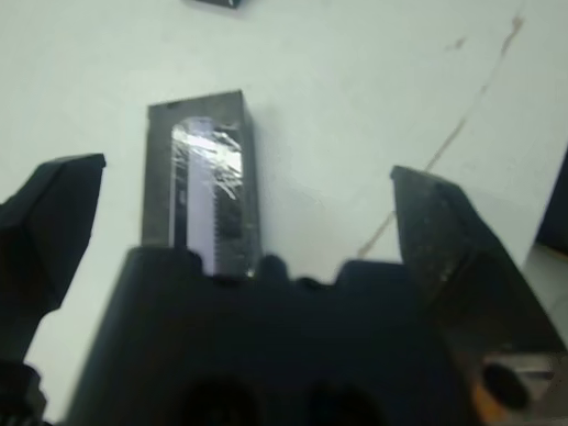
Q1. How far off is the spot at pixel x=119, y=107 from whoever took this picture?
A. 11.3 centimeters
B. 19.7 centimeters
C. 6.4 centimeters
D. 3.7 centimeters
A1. B

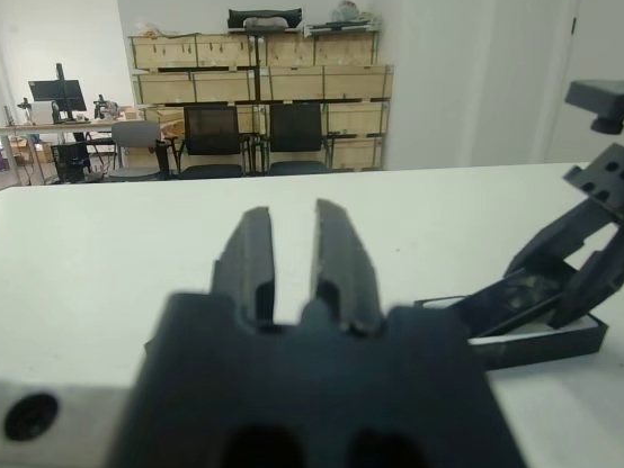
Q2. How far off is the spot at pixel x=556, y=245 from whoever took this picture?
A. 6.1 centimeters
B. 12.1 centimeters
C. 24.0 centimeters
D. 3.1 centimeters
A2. C

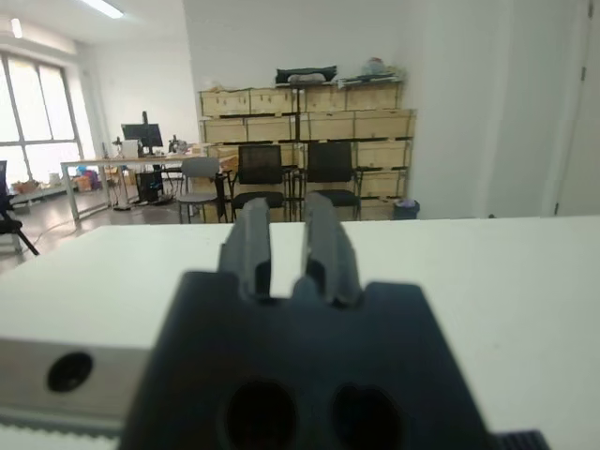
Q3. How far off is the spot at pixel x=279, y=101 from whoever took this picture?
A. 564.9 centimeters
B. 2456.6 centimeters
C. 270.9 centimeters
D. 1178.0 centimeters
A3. C

